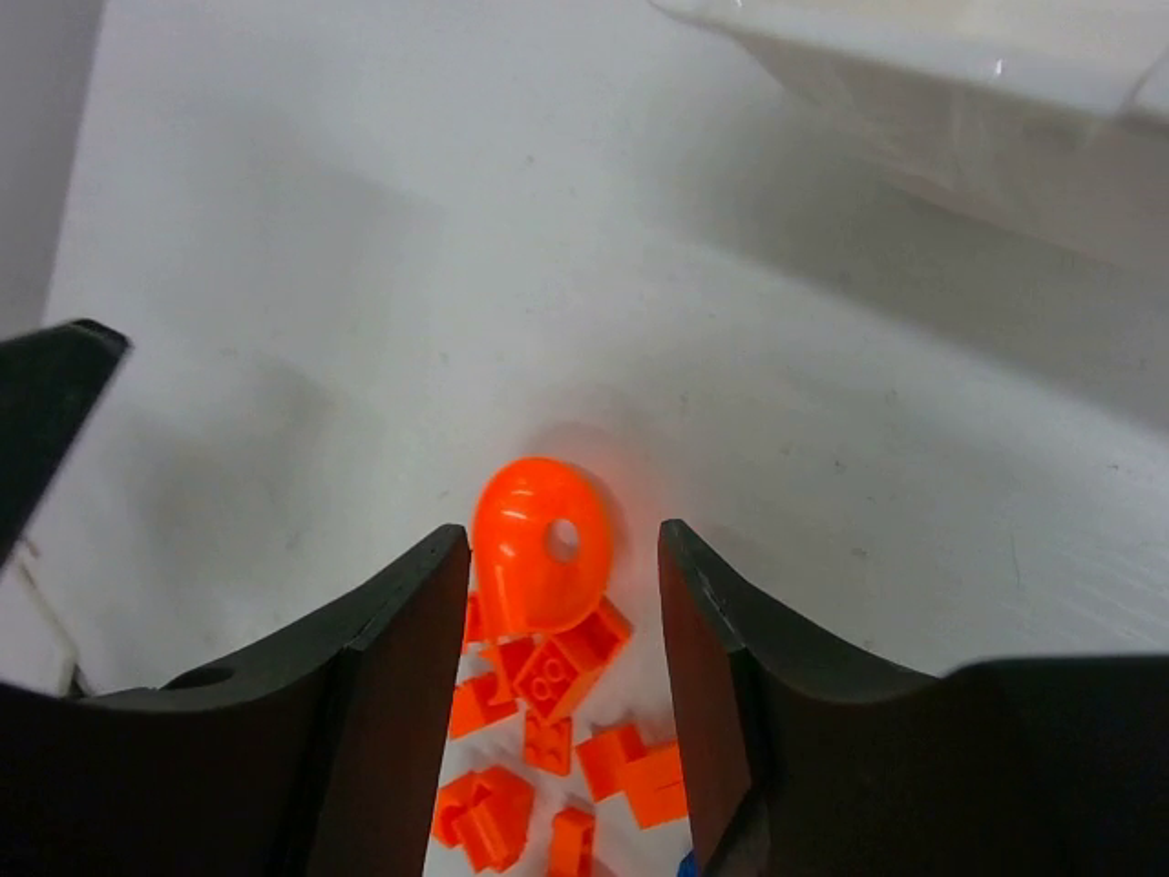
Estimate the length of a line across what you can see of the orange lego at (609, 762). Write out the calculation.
Real size ~ 1.9 cm
Endpoints: (585, 774), (644, 745)
Size in pixels = sqrt((644 - 585)**2 + (774 - 745)**2) = 66 px
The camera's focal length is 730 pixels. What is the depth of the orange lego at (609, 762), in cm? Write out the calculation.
Distance = focal length * real size / size in pixels = 730 * 1.9 / 66 = 21.0 cm
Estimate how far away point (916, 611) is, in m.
0.159
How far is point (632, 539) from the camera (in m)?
0.200
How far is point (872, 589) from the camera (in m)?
0.164
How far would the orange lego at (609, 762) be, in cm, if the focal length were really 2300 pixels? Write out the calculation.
Distance = focal length * real size / size in pixels = 2300 * 1.9 / 66 = 66.2 cm
